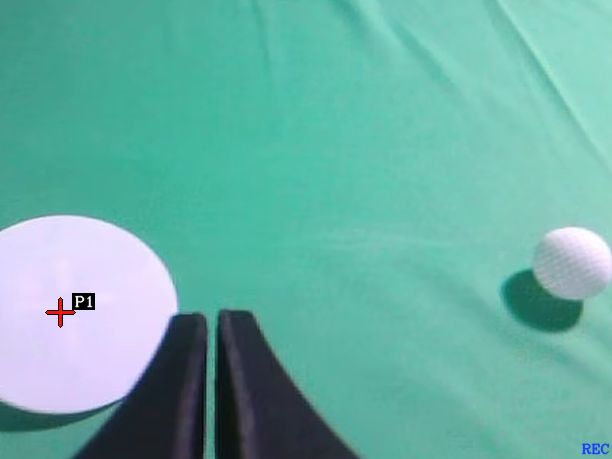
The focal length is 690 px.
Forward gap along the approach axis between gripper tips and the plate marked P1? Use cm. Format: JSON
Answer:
{"result_cm": 21.1}
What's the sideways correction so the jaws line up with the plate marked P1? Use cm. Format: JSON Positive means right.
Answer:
{"right_cm": -7.8}
